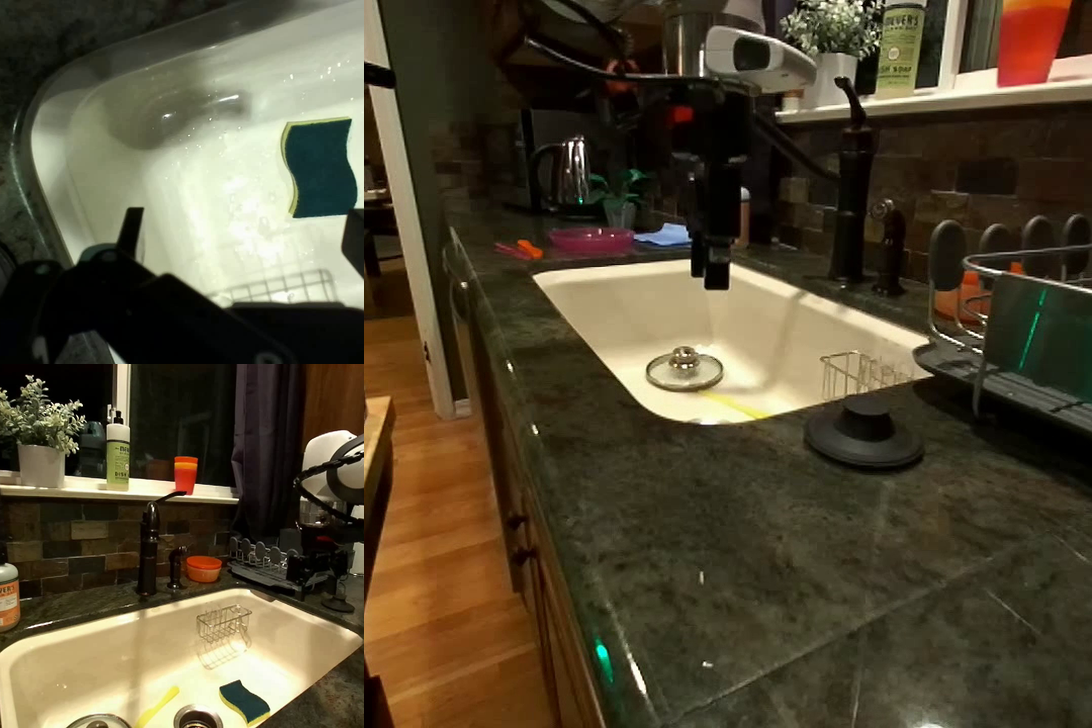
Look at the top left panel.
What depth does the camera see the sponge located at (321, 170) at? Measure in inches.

The camera is 17.6 inches from the sponge located at (321, 170).

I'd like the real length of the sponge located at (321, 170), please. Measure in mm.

I'd guess 121 millimeters.

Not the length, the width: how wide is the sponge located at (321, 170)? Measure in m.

That'd be about 0.071 meters.

